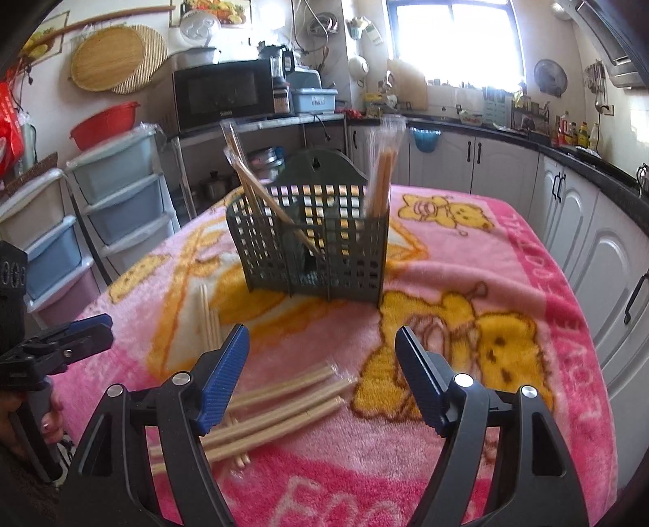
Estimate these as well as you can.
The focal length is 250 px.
**Question:** What depth does the camera see pixel <527, 218> at? Roughly is fine.
**Answer:** 1.10 m

**Question:** What is the distance between the camera and pixel <391, 217>? Roughly is fine.
**Answer:** 0.47 m

**Question:** Please compute the straight-line distance between pixel <449, 395> and pixel <391, 217>. Roughly is fine.
**Answer:** 0.44 m

**Question:** Where along the depth axis is pixel <192, 196>, counting from the camera? Roughly is fine.
**Answer:** 1.02 m

